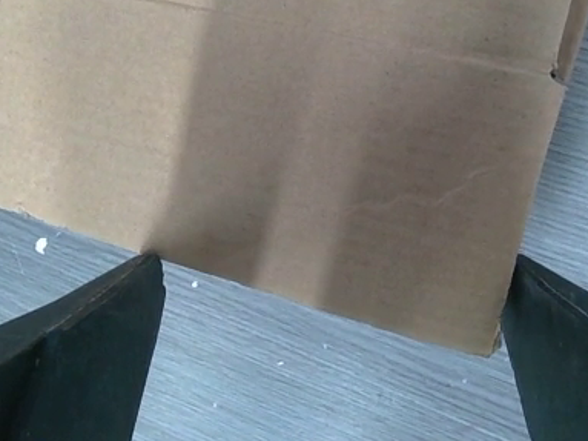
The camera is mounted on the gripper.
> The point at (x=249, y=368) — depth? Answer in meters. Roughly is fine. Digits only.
0.27
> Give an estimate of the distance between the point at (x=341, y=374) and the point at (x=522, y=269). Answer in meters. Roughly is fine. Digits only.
0.14
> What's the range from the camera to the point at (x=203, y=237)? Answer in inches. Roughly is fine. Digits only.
6
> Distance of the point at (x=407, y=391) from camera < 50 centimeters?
Yes
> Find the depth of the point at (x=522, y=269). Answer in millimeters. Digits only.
126
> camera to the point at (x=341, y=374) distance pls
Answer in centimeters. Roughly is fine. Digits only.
25
